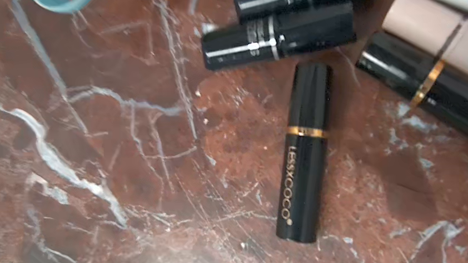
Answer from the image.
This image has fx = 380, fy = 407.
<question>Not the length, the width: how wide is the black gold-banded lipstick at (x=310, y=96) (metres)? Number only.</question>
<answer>0.018</answer>
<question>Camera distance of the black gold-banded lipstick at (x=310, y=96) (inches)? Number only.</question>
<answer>6.9</answer>
